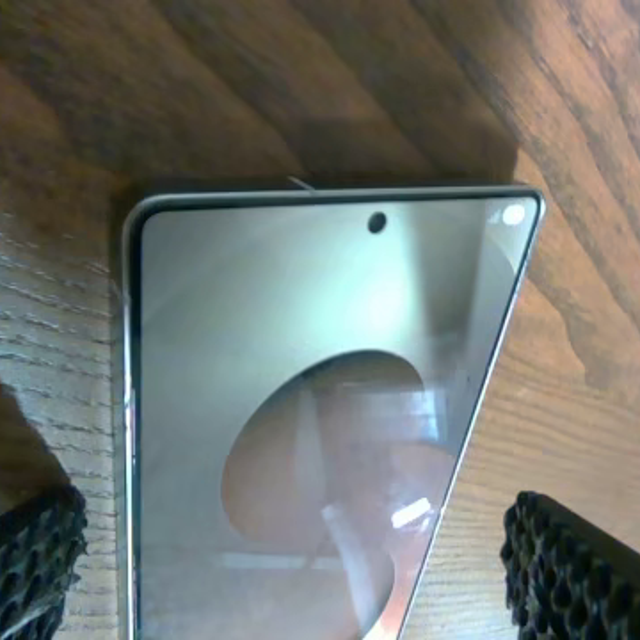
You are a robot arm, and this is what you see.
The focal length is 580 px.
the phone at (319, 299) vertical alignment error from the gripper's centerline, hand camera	up 3.5 cm
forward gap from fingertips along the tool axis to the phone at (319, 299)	1.4 cm
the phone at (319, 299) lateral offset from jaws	right 0.5 cm
